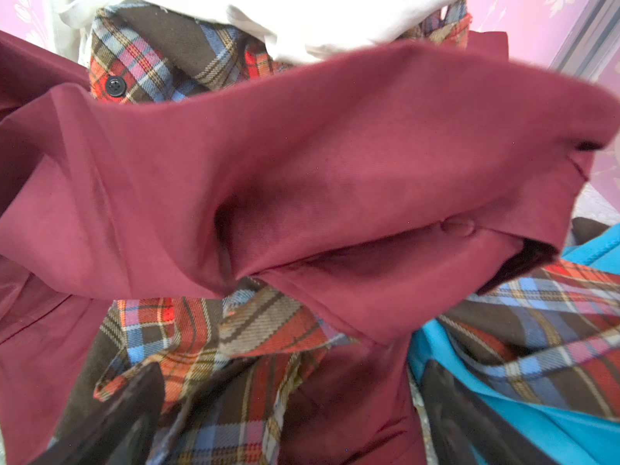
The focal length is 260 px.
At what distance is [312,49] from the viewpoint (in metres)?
0.139

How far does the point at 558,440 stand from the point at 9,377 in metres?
0.307

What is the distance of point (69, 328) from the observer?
177 mm

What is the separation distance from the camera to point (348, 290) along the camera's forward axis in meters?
0.088

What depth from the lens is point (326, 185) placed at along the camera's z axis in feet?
0.260

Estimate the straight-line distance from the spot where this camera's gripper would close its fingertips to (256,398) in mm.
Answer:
34

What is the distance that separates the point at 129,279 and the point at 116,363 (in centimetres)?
4.1

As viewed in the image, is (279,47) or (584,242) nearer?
(279,47)

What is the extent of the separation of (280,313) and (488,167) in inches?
2.93

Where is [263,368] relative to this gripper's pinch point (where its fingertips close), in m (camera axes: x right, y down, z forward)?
(-0.014, 0.013, 0.031)

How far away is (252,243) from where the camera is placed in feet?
0.322

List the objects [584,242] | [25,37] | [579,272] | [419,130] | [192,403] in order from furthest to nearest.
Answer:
[25,37] > [584,242] > [579,272] > [192,403] > [419,130]

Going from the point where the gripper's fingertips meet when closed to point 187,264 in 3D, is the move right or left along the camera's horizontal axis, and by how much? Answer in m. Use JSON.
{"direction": "left", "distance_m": 0.034}

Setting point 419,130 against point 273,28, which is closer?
point 419,130

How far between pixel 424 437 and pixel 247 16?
22.8cm

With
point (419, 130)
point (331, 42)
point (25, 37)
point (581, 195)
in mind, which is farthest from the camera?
point (25, 37)

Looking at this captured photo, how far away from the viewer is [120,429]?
6.9 cm

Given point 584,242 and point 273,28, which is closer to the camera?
point 273,28

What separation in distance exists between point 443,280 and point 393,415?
0.080 metres

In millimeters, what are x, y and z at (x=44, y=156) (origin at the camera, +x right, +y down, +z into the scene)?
(-155, -42, 139)

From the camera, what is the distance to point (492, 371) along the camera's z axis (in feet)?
0.408

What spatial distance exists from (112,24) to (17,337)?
0.668 ft

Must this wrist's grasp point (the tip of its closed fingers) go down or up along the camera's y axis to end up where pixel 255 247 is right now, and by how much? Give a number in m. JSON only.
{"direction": "up", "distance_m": 0.043}

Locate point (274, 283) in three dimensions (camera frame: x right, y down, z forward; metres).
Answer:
(-0.013, 0.017, 0.093)

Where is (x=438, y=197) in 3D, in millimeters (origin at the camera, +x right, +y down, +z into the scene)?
(34, -9, 73)

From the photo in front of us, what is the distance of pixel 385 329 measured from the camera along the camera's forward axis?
87 millimetres

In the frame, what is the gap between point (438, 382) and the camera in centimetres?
8.8
